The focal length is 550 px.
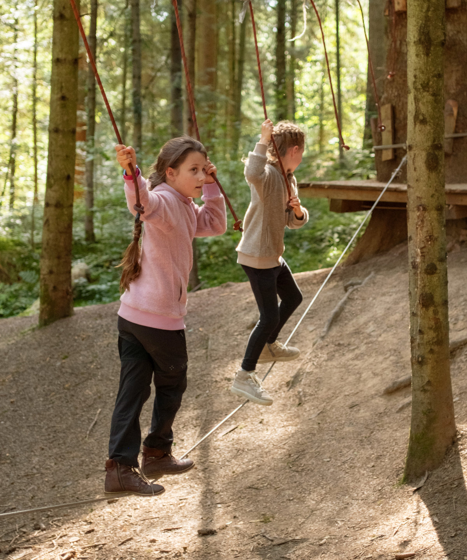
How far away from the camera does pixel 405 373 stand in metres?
4.25

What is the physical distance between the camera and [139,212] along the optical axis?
2.40 m

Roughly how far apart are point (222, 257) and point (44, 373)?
5.17 meters

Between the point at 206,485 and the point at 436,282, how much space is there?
219cm

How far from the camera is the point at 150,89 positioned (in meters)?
15.6

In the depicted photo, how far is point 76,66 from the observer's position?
6.64 metres

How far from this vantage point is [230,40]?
58.5 feet

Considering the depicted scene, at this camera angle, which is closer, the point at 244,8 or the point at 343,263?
the point at 244,8

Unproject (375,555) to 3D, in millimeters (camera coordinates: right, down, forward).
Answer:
(677, 1315, 2619)

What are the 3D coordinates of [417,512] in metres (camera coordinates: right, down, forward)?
(0.95, 1.20, 2.83)

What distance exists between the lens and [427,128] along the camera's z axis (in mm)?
2984

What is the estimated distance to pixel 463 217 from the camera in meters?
5.59

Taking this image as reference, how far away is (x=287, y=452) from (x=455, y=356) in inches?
56.6

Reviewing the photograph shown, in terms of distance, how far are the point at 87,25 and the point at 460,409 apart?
15871 mm

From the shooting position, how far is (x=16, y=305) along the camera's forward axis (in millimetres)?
10008

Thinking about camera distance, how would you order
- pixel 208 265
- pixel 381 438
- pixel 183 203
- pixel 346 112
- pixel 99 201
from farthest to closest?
pixel 346 112 → pixel 99 201 → pixel 208 265 → pixel 381 438 → pixel 183 203

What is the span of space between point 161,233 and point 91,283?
8477 millimetres

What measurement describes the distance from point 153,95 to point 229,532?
1216 centimetres

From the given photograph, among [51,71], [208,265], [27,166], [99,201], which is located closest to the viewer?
[51,71]

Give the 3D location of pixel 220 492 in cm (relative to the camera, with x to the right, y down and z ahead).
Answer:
(-9, 149, 384)

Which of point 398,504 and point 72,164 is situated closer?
point 398,504

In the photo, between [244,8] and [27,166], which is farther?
[27,166]

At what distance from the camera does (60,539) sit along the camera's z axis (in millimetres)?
3654
